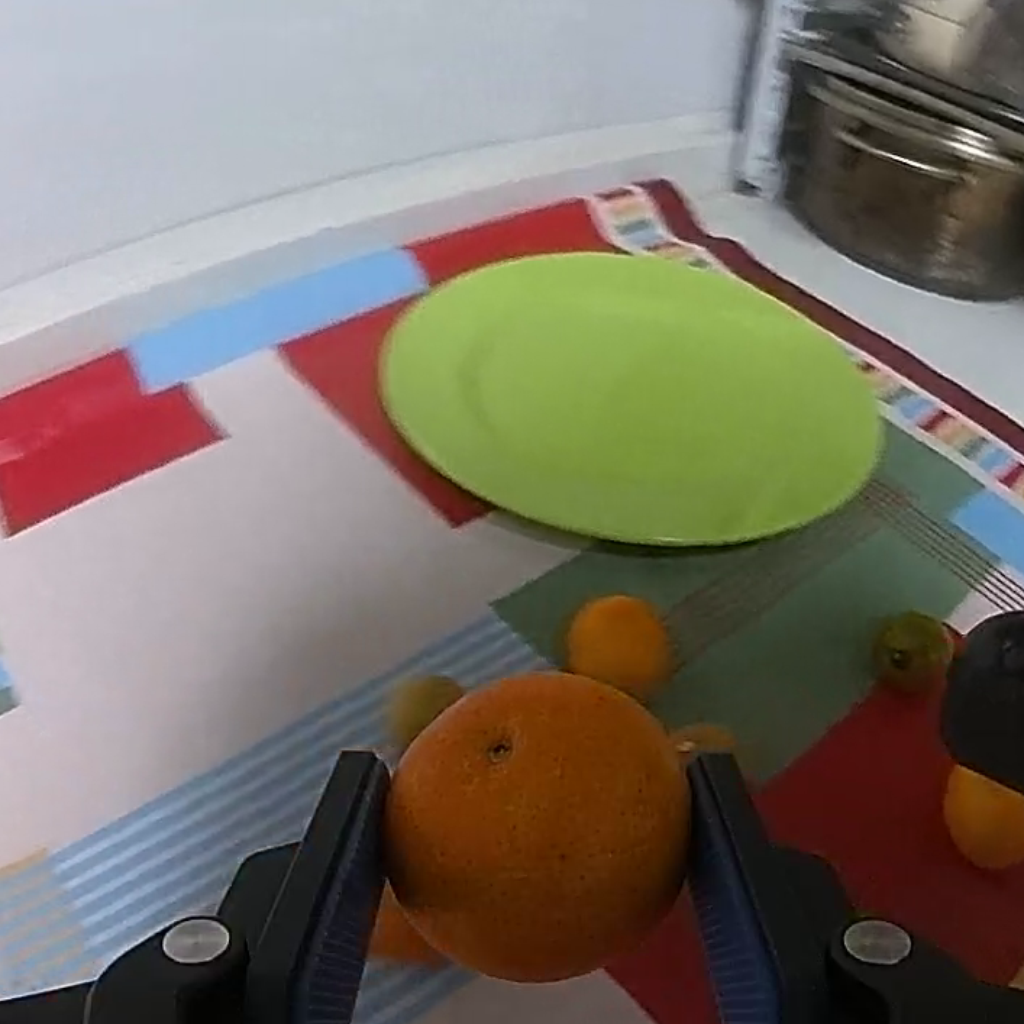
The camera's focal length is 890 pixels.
Would a sleeve tailored to the orange at x=540, y=804 be too loose on the steel pot at x=926, y=203? Return JSON.
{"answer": "no"}
Photographed from the same distance, which would take up more pixels in the image, the steel pot at x=926, y=203 or the orange at x=540, y=804? Return JSON.
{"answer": "the steel pot"}
